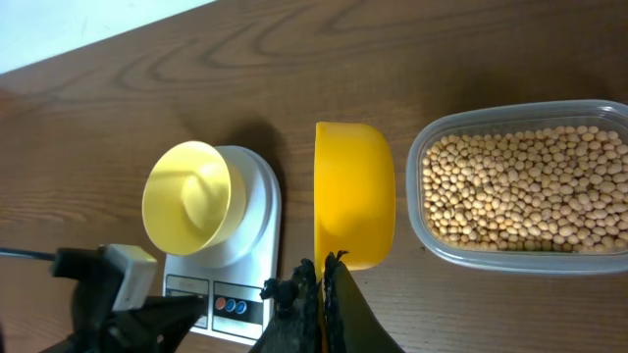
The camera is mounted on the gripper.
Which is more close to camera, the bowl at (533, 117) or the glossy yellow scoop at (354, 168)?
glossy yellow scoop
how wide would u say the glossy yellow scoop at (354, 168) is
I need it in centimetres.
2.9
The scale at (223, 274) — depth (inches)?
14.2
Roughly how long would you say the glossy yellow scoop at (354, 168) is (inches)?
2.1
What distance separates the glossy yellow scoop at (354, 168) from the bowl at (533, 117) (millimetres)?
204
